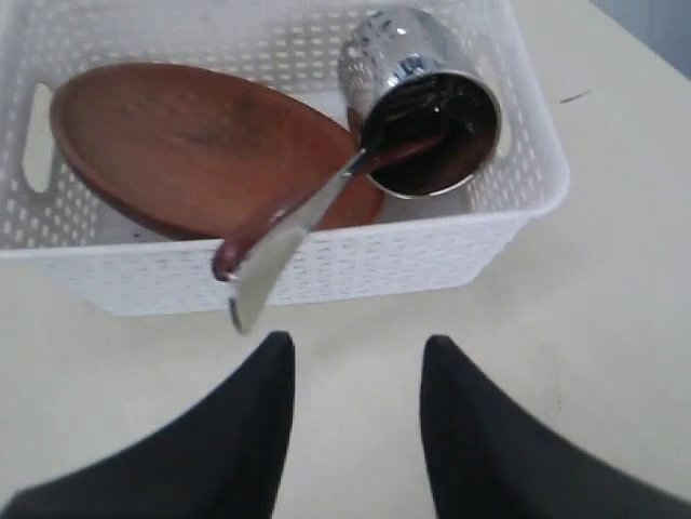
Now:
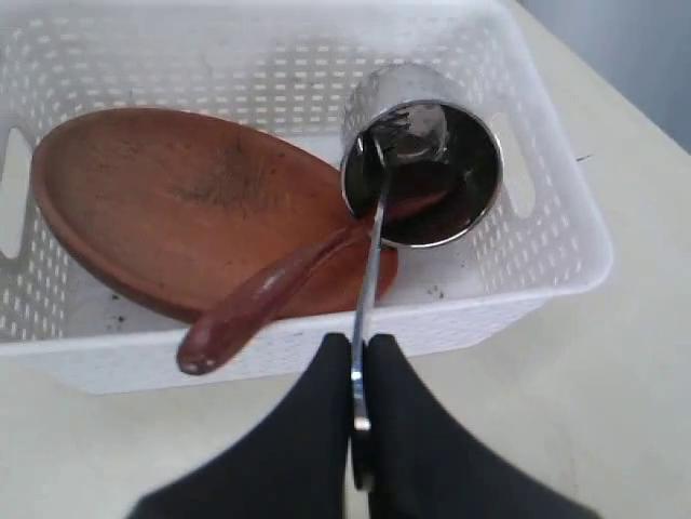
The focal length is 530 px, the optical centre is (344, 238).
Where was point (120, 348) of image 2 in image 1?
[121, 259]
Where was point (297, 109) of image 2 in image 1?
[300, 65]
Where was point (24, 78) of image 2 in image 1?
[48, 40]
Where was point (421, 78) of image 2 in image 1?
[408, 26]
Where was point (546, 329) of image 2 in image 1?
[536, 269]
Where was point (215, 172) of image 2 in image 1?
[221, 123]
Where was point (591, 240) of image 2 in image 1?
[551, 169]
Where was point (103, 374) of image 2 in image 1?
[117, 292]
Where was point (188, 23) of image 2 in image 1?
out of view
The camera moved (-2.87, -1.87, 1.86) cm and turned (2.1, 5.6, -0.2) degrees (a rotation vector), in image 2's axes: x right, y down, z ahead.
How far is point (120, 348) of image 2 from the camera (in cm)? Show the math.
In image 1: (121, 259)
Lens distortion: small
With the camera's turn undone = (121, 259) rotated by (-2.1, -5.6, 0.2) degrees = (57, 279)
Shift in y = 279 − 348 = -69 px
Pixels from centre = 279 − 238 = 41 px
Depth = (focal length × move down − pixels from centre × move ahead) ÷ shift = (530 × (-1.87) − 41 × 1.86) ÷ (-69) = (-991.1 − 76.26) ÷ (-69) = -1067.36 ÷ (-69) = 15.5 cm
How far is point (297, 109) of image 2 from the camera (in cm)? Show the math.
In image 1: (300, 65)
Lens distortion: small
With the camera's turn undone = (300, 65) rotated by (-2.1, -5.6, 0.2) degrees = (249, 84)
Shift in x = 249 − 297 = -48 px
Pixels from centre = 249 − 344 = -95 px
Depth = (focal length × move right − pixels from centre × move ahead) ÷ shift = (530 × (-2.87) − (-95) × 1.86) ÷ (-48) = (-1521.1 − (-176.7)) ÷ (-48) = -1344.4 ÷ (-48) = 28.0 cm
